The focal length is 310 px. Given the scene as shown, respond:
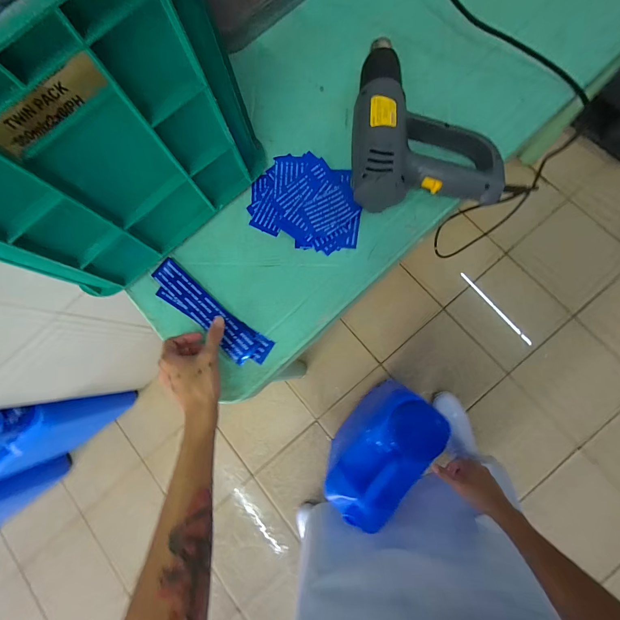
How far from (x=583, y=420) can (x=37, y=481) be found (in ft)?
5.715

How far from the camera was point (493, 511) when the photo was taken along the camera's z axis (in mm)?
491

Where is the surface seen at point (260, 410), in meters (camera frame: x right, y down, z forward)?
(-0.169, 0.346, 1.078)

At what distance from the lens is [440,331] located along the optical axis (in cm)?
107.3

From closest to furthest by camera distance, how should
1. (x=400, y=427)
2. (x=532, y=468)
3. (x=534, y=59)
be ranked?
(x=534, y=59) → (x=400, y=427) → (x=532, y=468)

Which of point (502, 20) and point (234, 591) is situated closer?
point (502, 20)

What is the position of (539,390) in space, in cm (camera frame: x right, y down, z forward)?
(72.4, 25.3, 99.3)

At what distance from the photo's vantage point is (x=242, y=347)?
1.458ft

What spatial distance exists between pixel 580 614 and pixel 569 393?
0.798 m

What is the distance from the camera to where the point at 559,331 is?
0.981 metres

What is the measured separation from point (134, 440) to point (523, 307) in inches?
55.57

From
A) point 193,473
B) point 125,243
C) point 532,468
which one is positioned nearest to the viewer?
point 193,473

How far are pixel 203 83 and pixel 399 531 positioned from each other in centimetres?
78.9

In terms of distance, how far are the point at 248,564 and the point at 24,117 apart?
127.1 centimetres

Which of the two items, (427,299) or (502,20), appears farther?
(427,299)

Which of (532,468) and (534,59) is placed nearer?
(534,59)

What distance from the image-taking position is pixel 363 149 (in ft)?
1.369

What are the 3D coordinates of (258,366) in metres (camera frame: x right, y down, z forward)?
(-0.074, 0.081, 0.449)

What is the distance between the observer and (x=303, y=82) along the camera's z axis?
0.523m

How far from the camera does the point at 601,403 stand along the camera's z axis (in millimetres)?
962

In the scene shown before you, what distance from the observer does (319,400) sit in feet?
3.562

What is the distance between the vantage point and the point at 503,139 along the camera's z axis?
46.7 centimetres

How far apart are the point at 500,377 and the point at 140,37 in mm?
1168
